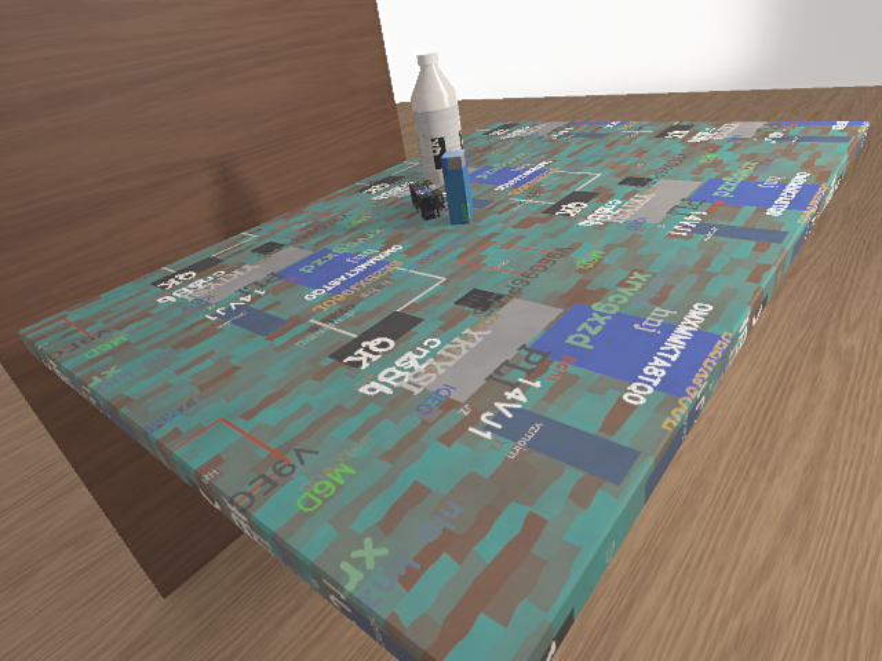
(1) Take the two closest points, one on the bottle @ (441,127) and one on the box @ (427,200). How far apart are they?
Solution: about 3.0 inches
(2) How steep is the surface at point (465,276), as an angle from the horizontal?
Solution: about 0°
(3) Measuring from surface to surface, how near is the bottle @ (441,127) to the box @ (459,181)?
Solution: about 6.1 inches
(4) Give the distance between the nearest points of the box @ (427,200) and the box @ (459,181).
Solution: about 0.5 inches
